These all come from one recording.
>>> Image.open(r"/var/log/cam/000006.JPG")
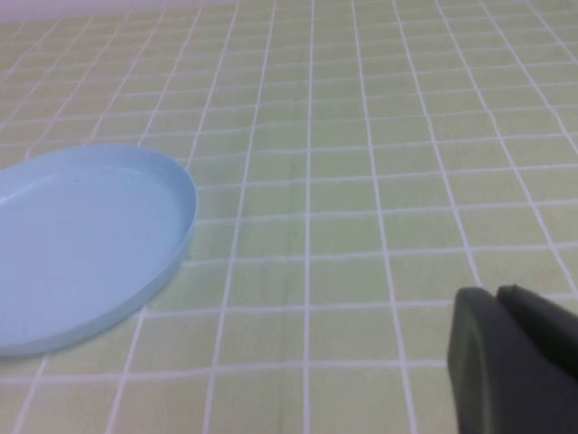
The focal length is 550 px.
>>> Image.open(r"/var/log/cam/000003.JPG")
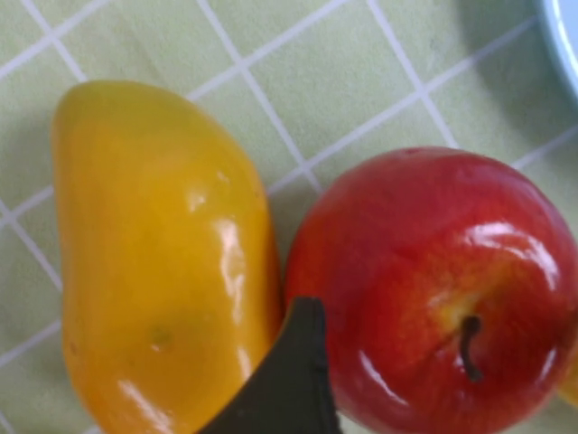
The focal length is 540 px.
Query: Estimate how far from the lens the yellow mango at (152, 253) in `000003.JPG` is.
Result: 14.0 cm
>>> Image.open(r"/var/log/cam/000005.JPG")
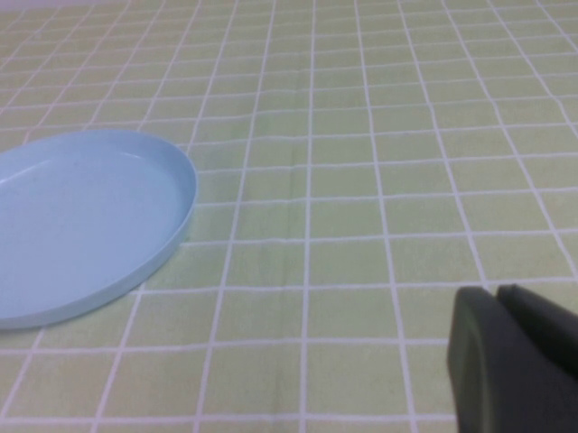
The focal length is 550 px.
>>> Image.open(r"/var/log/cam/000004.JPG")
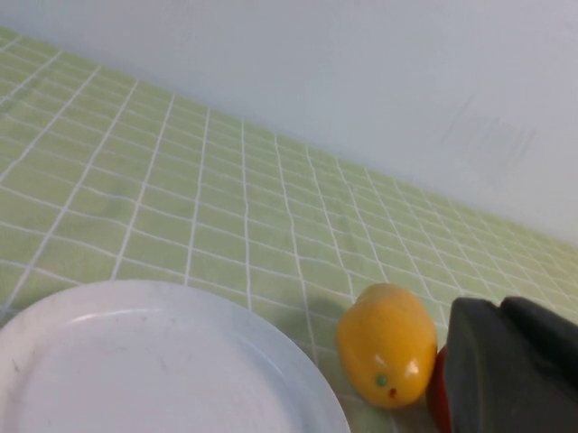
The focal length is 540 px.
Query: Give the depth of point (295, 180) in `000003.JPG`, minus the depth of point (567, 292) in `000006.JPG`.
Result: -13.4 cm
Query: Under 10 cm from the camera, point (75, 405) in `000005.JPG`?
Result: no
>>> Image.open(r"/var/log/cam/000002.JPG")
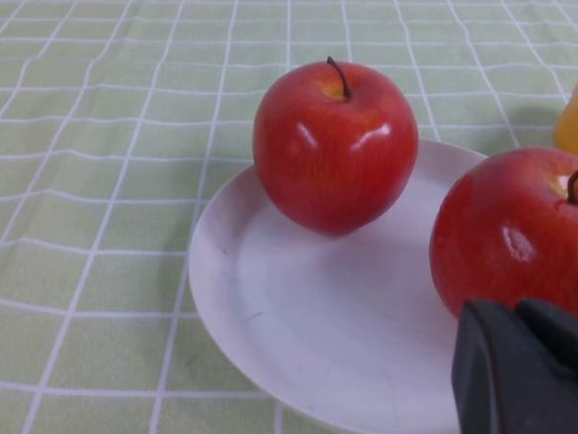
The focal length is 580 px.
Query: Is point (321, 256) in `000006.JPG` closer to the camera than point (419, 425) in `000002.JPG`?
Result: no
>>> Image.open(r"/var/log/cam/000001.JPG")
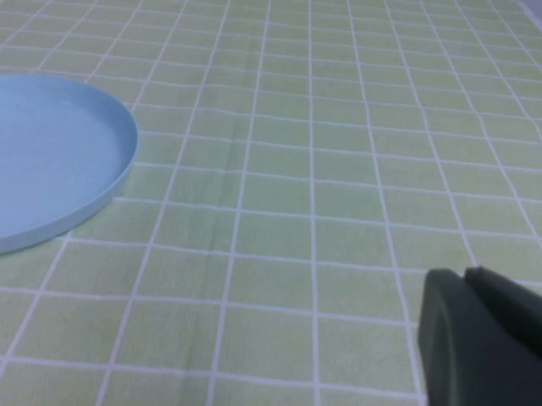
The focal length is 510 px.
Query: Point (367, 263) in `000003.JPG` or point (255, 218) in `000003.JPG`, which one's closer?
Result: point (367, 263) in `000003.JPG`
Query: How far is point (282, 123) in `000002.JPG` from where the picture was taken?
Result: 26.4 cm
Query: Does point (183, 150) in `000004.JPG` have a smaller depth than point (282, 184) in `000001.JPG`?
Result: no
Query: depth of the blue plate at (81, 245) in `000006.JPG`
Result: 40.1 cm
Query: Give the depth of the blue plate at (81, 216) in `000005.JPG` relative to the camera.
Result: 40.7 cm
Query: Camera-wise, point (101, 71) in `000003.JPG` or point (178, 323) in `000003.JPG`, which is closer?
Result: point (178, 323) in `000003.JPG`
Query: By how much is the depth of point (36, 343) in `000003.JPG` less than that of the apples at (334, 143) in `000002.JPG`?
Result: 5.5 cm
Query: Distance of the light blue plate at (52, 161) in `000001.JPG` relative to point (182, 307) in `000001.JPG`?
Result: 17.1 cm
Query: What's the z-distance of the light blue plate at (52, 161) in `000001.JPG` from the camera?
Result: 38.3 cm
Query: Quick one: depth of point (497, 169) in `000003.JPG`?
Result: 13.9 cm
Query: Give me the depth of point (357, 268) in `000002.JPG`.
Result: 28.7 cm
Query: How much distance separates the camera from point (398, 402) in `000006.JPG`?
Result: 28.0 cm
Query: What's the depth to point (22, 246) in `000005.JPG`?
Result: 38.7 cm
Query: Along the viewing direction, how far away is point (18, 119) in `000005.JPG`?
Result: 54.2 cm
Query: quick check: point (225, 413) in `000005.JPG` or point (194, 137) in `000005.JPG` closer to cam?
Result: point (225, 413) in `000005.JPG`
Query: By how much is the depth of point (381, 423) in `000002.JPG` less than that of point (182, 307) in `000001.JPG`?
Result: 6.4 cm
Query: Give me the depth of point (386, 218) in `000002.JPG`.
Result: 31.5 cm
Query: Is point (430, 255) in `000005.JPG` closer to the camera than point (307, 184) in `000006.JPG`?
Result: yes
